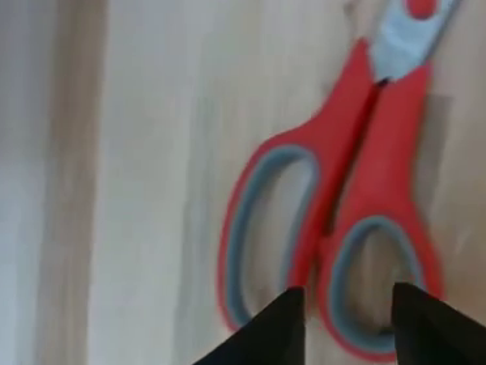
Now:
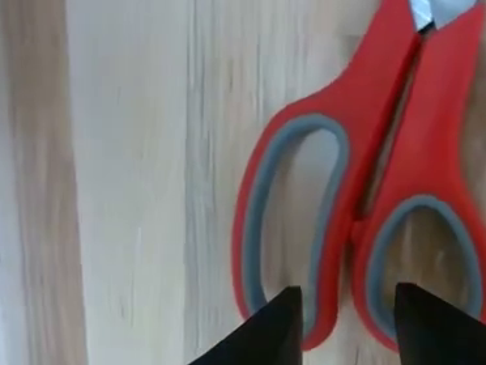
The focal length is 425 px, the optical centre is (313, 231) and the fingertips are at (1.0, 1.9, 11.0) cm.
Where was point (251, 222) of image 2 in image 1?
[235, 236]
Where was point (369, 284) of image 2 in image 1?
[332, 293]
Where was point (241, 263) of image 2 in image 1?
[224, 273]
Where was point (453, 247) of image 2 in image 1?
[405, 264]
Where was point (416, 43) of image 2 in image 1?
[373, 93]
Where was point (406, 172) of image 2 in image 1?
[365, 194]
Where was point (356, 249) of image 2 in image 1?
[322, 261]
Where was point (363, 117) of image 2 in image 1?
[331, 148]
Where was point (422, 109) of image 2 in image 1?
[378, 143]
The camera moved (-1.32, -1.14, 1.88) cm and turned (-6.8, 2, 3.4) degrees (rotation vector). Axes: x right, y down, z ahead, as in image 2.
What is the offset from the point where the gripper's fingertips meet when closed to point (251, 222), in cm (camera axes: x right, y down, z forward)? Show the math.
Match in image 1: (235, 236)
Lens distortion: small
Corrected for the turn = (235, 236) rotated by (6.8, -2, -3.4) degrees = (218, 190)
Parallax in x = 218 − 251 = -33 px
Pixels from centre = 218 − 313 = -95 px
Depth = (focal length × move right − pixels from centre × move ahead) / parallax = (425 × (-1.32) − (-95) × 1.88) / (-33) = (-561 − (-178.6)) / (-33) = -382.4 / (-33) = 11.6 cm
Right of the camera = (x − centre x) × depth / focal length = (251 − 313) × 11.6 / 425 = -1.7 cm
Down from the camera = (y − centre y) × depth / focal length = (222 − 231) × 11.6 / 425 = -0.2 cm
Offset = (right, down, depth) − fingertips = (-1.7, -0.2, 11.6) − (1.0, 1.9, 11.0) = (-2.7, -2.1, 0.6) cm
Between the fingers? no
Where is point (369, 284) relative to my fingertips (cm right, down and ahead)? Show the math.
Match in image 1: (332, 293)
Lens distortion: small
Corrected for the turn = (332, 293) rotated by (6.8, -2, -3.4) degrees = (319, 241)
Parallax in x = 319 − 369 = -50 px
Pixels from centre = 319 − 313 = 6 px
Depth = (focal length × move right − pixels from centre × move ahead) / parallax = (425 × (-1.32) − 6 × 1.88) / (-50) = (-561 − 11.28) / (-50) = -572.28 / (-50) = 11.4 cm
Right of the camera = (x − centre x) × depth / focal length = (369 − 313) × 11.4 / 425 = 1.5 cm
Down from the camera = (y − centre y) × depth / focal length = (284 − 231) × 11.4 / 425 = 1.4 cm
Offset = (right, down, depth) − fingertips = (1.5, 1.4, 11.4) − (1.0, 1.9, 11.0) = (0.5, -0.5, 0.4) cm
Between the fingers? maybe
